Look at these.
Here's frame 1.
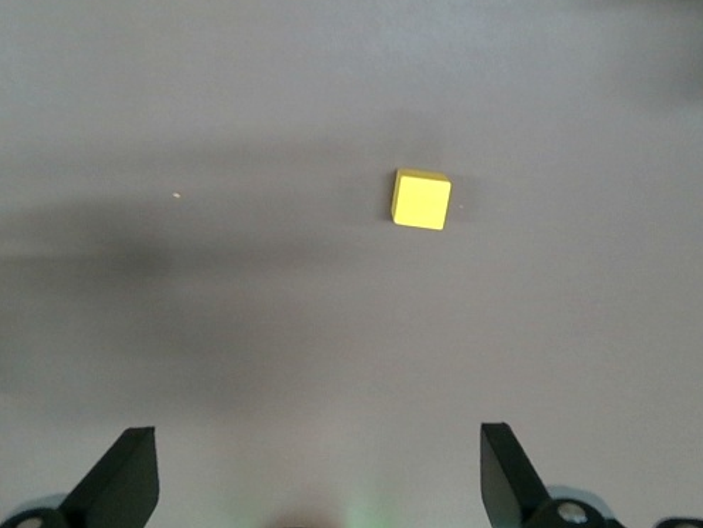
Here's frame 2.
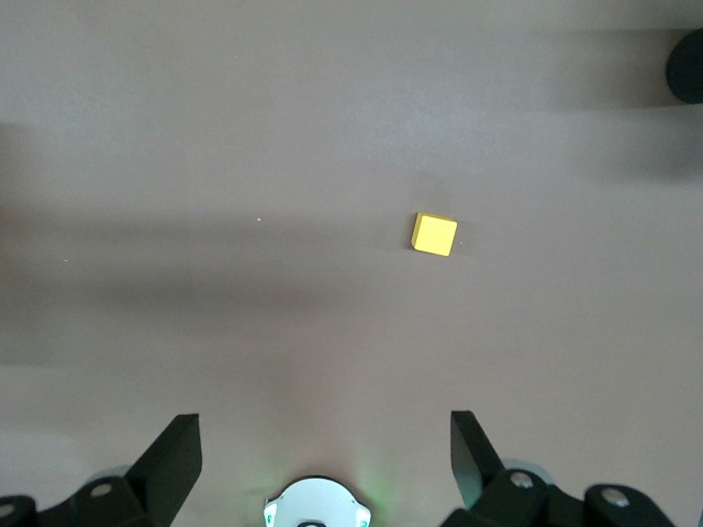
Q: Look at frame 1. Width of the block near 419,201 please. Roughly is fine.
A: Approximately 5 centimeters
